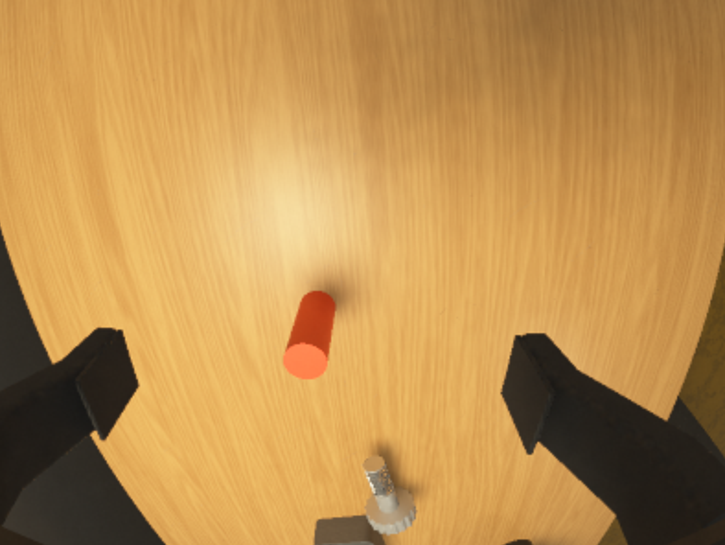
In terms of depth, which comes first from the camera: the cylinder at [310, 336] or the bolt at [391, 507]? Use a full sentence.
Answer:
Comparing how far the cylinder at [310, 336] and the bolt at [391, 507] are from the camera, the nearer is the cylinder.
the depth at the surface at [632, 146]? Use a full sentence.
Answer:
The camera is separated from the surface at [632, 146] by 24 cm.
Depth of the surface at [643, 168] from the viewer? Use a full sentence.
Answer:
The distance from the camera to the surface at [643, 168] is 24 cm.
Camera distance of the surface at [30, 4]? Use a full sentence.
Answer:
The camera is separated from the surface at [30, 4] by 19 cm.
